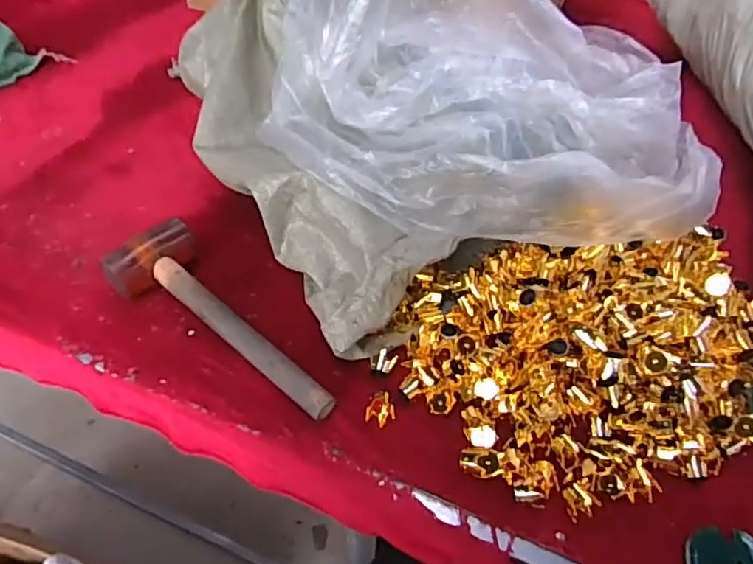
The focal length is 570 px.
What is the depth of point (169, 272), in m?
0.586
